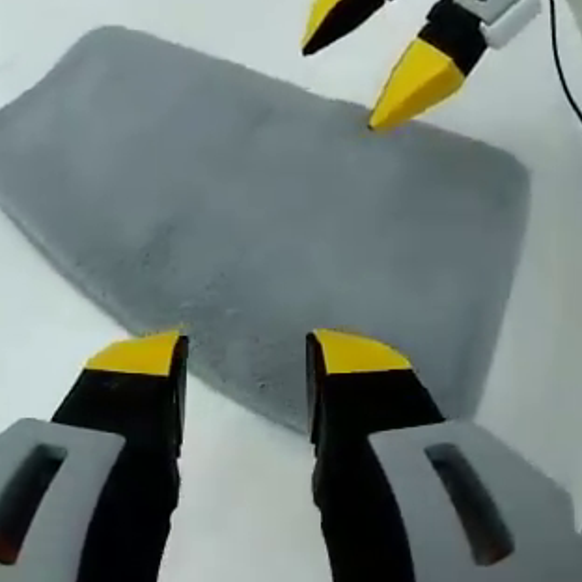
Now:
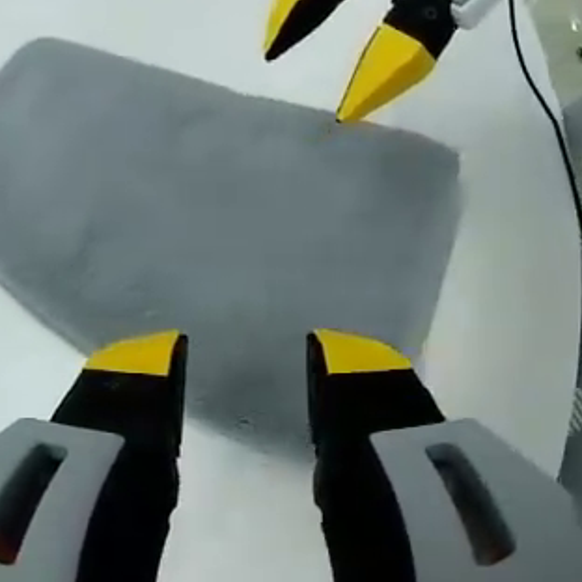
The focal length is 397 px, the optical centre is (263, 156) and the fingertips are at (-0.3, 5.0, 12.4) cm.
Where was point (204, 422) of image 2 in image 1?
[262, 412]
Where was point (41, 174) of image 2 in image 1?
[106, 161]
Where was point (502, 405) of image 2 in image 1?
[554, 414]
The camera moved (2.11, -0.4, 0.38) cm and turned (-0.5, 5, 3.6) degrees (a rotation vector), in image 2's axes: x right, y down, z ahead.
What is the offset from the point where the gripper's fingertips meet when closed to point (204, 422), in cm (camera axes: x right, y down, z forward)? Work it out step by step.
Same point in image 1: (262, 412)
Lens distortion: too large to triangulate
Estimated depth ≈ 14.2 cm
Right of the camera ≈ -2.5 cm
Down from the camera ≈ 11.5 cm
From the fingertips = (right, down, depth) - fingertips = (-2.5, 11.5, 14.2) - (-0.3, 5.0, 12.4) = (-2.2, 6.5, 1.8) cm
Would closing now pinch that exact spot? no
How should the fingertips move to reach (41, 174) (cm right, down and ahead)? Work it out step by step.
Same point in image 1: (106, 161)
Lens distortion: too large to triangulate
Estimated depth ≈ 23.7 cm
Right of the camera ≈ -14.9 cm
Down from the camera ≈ 1.2 cm
From the fingertips = (right, down, depth) - fingertips = (-14.9, 1.2, 23.7) - (-0.3, 5.0, 12.4) = (-14.6, -3.8, 11.3) cm
Would closing now pinch that exact spot? no
